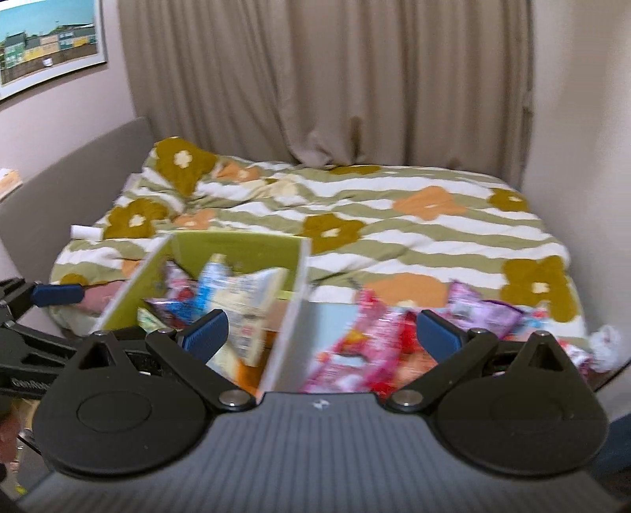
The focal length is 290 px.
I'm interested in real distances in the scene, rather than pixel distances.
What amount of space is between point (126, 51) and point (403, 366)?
191.5cm

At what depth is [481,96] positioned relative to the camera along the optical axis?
1.112 m

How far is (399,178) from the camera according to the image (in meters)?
1.164

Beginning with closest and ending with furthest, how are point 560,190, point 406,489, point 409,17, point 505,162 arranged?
point 406,489 → point 560,190 → point 409,17 → point 505,162

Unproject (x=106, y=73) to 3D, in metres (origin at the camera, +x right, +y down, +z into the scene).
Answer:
(-1.154, -0.925, 1.064)

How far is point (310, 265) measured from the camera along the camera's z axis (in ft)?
2.705

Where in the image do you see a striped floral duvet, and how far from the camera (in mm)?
(393,221), 956 mm

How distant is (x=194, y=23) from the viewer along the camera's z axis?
1.065 m

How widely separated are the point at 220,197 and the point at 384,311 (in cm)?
95.7

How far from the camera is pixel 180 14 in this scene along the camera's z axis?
3.377 feet

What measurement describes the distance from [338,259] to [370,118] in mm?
777

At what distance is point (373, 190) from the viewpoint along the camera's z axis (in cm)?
113.8

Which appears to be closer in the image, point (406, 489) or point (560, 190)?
point (406, 489)

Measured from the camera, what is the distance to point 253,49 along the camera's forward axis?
1.145m

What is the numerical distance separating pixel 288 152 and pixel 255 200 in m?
0.469

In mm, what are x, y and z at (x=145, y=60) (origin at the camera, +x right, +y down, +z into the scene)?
(-967, -1021, 1179)

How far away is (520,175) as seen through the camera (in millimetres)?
1242

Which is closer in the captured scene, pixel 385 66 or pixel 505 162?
pixel 385 66
